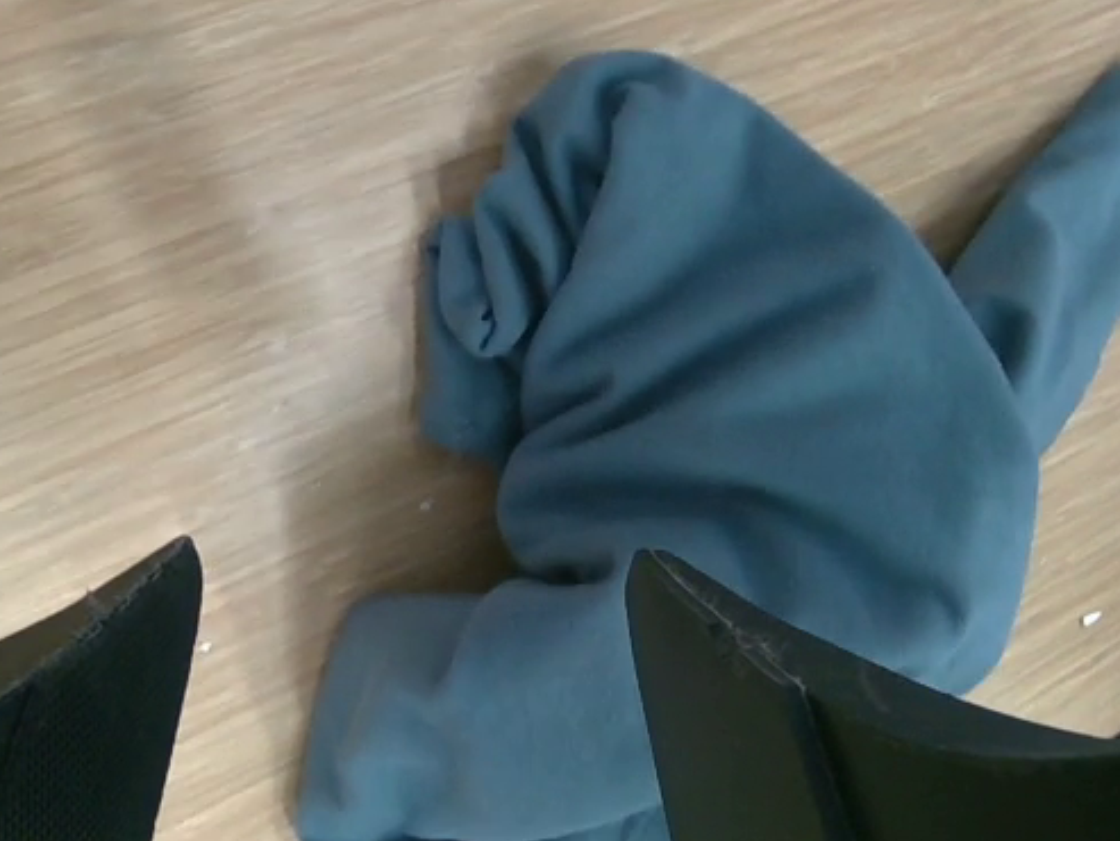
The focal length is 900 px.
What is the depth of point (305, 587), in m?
0.283
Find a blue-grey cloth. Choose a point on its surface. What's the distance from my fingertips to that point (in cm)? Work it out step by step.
Where the fingertips would meet: pixel (420, 562), depth ≈ 14.9 cm
Blue-grey cloth: pixel (714, 362), depth ≈ 22.4 cm
Forward = object depth - fingertip depth = 22.4 - 14.9 = 7.5 cm
Right of the fingertips ≈ 7.2 cm
Down from the fingertips ≈ -4.1 cm
Straight-line distance = sqrt(forward^2 + right^2 + down^2) = sqrt(7.5^2 + 7.2^2 + (-4.1)^2) = 11.2 cm
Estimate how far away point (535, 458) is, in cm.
25.6
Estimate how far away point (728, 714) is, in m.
0.102
